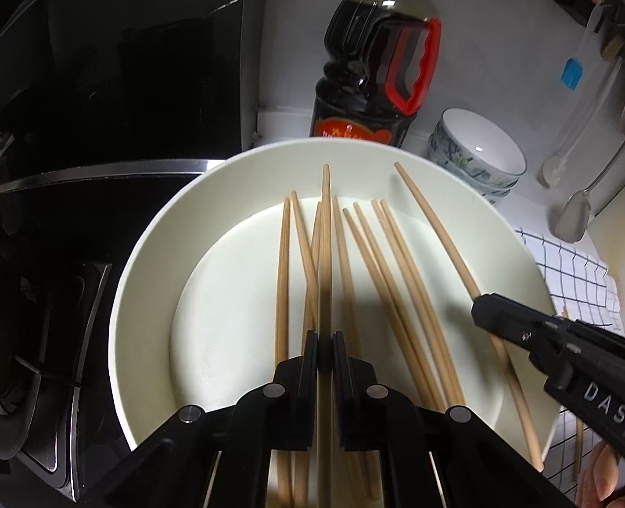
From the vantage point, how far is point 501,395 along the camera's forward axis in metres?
0.156

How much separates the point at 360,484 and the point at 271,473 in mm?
55

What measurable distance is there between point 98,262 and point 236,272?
157 mm

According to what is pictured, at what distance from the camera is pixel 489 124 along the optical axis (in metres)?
0.258

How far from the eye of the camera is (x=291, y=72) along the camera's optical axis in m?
0.270

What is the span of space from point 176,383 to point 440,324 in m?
0.194

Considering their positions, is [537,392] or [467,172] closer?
[537,392]

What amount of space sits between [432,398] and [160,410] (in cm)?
17.2

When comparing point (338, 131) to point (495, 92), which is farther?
point (495, 92)

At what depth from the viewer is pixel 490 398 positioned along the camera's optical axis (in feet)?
0.510

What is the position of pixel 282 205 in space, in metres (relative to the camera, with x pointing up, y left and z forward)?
(0.041, 0.026, 0.228)

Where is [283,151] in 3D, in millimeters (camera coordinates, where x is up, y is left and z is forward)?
(78, 22, 194)

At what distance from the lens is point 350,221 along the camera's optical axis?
0.746 feet

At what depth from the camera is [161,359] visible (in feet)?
0.461

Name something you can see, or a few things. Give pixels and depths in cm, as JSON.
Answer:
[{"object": "white plate", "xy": [145, 259], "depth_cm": 13.2}]

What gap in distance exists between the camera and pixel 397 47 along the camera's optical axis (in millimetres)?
161

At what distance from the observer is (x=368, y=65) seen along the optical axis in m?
0.175
